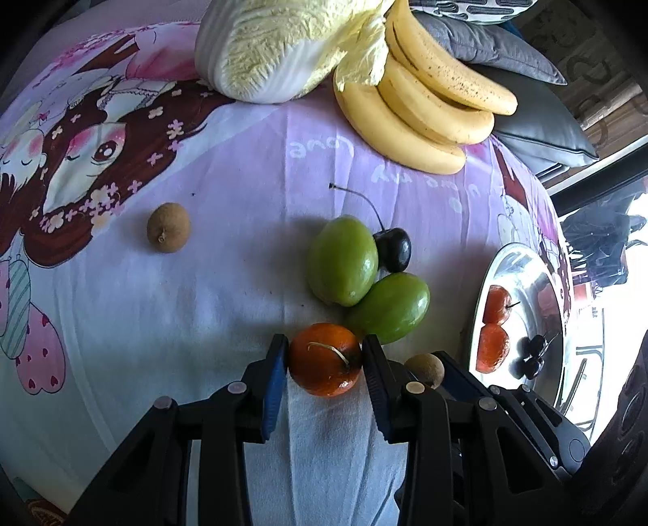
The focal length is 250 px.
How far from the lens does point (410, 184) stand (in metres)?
0.19

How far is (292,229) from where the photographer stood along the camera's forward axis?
0.480 feet

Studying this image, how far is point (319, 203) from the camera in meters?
0.16

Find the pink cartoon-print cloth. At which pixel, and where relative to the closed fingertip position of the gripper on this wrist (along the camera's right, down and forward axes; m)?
(226,170), offset (-0.062, -0.104, 0.009)

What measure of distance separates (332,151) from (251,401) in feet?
0.55

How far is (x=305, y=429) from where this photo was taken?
0.12 meters

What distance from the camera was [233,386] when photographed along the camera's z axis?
0.08m

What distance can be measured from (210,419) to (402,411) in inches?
2.45

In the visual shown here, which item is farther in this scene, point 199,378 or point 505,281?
point 505,281

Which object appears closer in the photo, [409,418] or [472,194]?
[409,418]

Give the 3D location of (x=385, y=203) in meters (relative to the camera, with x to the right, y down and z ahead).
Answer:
(0.047, -0.057, 0.177)

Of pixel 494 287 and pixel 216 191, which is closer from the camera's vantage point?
pixel 216 191

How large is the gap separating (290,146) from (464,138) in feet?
0.50

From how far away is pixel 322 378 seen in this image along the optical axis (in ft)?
0.35

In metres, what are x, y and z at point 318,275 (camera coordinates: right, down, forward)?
(-0.002, -0.001, 0.128)

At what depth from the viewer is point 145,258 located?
11.4 centimetres

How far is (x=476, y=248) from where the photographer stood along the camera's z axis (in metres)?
0.20

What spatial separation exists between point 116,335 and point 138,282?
3.3cm

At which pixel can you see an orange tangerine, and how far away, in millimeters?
[325,360], 108 millimeters
